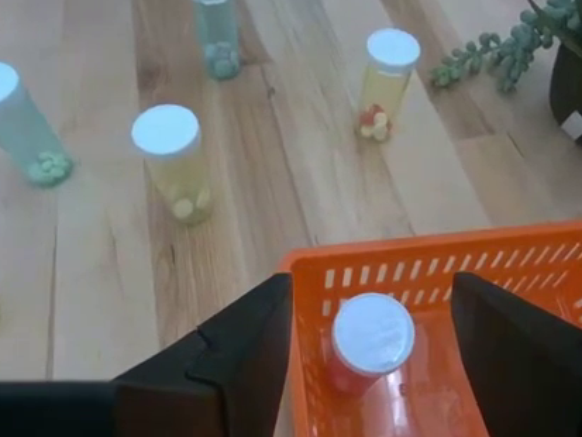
Depth to the bottle, please. [m]

0.145m

does the gripper's pointing line pass within 0.018m of the bottle

no

